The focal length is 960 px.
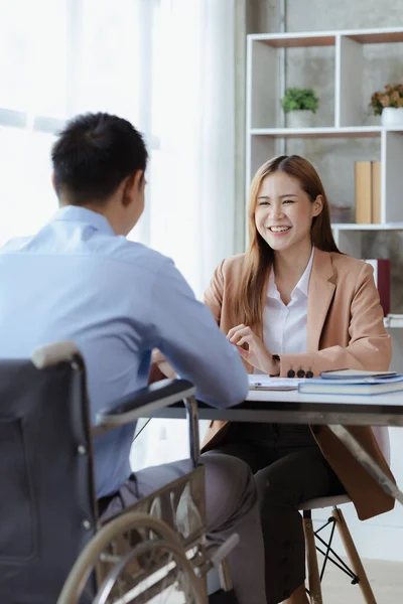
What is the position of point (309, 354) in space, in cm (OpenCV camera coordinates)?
(28, 13, 243)

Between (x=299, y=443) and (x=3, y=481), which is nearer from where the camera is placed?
(x=3, y=481)

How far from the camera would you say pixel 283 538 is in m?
2.31

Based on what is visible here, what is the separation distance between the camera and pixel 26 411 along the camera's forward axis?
4.66 feet

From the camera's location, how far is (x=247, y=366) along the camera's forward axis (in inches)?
108

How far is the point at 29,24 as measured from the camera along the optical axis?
2.93 metres

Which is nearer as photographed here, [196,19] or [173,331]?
[173,331]

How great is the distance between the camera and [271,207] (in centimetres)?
286

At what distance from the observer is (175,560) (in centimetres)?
158

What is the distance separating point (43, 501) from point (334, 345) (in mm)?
1445

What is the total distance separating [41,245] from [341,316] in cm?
125

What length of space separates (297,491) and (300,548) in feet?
0.45

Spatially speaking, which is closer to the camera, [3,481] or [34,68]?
[3,481]

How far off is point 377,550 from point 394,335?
3.78 feet

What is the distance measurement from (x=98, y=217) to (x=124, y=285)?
194 mm

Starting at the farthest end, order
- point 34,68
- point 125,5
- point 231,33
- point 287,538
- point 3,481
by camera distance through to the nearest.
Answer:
point 231,33 > point 125,5 > point 34,68 > point 287,538 > point 3,481

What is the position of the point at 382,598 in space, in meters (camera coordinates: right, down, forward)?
(0.58, 0.95, 3.05)

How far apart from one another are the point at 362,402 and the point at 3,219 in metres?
1.41

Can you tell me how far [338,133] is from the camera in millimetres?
4387

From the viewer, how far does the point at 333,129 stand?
430cm

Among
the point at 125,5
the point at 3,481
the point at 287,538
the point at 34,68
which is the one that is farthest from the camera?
the point at 125,5

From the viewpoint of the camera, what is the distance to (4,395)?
1416 millimetres

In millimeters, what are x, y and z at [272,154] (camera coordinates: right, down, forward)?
(345, -717, 4645)
